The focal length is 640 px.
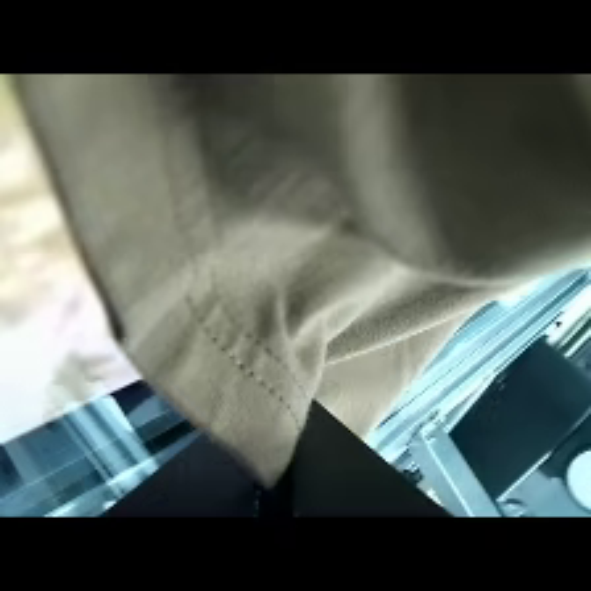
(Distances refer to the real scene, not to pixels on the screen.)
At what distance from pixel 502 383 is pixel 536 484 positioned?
0.09 meters

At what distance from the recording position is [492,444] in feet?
1.83

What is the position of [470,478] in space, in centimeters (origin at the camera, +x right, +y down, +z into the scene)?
(12.9, 11.5, 41.8)

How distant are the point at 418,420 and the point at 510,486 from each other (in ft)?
0.59

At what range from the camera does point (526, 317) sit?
559mm

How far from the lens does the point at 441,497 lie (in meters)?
0.40

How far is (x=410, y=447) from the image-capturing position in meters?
0.42

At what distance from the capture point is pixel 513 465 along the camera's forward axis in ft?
1.79

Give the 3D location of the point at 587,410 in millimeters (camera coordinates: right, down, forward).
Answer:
(252, 85, 511)

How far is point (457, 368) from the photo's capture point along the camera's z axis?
470 millimetres

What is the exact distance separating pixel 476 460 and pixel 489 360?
12.1 centimetres

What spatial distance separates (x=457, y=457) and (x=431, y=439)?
0.078ft

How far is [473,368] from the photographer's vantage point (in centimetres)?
48.7

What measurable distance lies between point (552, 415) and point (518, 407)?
28 mm

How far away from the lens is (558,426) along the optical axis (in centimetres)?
51.5

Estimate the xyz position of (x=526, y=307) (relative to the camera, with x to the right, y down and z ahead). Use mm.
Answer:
(222, 2, 561)

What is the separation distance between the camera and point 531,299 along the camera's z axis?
22.90 inches
